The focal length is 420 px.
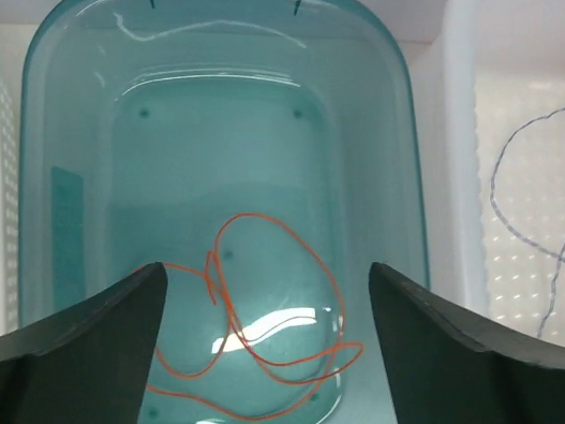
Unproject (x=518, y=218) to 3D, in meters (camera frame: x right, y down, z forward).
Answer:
(0.215, 0.006, 0.386)

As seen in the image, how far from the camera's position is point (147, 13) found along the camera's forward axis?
0.945 ft

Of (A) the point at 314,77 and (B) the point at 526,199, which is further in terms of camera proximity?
(B) the point at 526,199

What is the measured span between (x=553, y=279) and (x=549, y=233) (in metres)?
0.042

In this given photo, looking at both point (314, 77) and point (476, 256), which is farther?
point (314, 77)

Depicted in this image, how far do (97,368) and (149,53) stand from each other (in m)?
0.284

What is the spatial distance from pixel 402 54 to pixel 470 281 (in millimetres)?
168

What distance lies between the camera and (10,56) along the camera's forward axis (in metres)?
0.283

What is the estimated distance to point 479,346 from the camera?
0.253 ft

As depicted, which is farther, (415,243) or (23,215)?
(415,243)

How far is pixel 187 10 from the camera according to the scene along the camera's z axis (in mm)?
294

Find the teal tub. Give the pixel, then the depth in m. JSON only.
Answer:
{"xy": [63, 121], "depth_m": 0.277}

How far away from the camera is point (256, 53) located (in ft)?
1.105

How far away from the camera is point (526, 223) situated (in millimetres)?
387

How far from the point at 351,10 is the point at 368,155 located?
10.7 centimetres

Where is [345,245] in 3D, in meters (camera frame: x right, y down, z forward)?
(0.053, 0.028, 0.355)

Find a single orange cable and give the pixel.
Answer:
(278, 316)

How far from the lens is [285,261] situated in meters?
0.347

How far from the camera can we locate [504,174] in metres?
0.389
